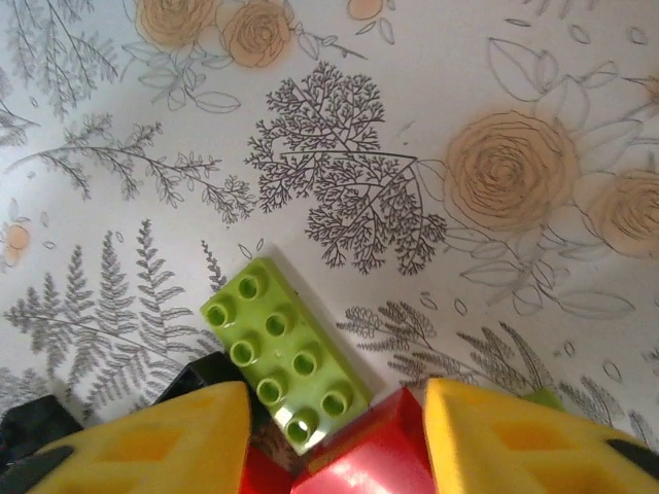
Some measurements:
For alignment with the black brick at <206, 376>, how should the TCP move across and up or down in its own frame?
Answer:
left: 4.3 cm, down: 2.3 cm
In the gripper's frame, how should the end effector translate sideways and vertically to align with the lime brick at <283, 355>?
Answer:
left: 1.8 cm, down: 2.1 cm
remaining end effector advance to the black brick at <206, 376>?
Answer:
3.3 cm
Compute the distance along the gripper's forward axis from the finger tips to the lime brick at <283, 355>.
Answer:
4.1 cm
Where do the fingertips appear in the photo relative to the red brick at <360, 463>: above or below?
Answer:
above
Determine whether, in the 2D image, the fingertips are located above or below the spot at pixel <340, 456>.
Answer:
above
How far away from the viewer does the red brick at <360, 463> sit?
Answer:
11.0 cm
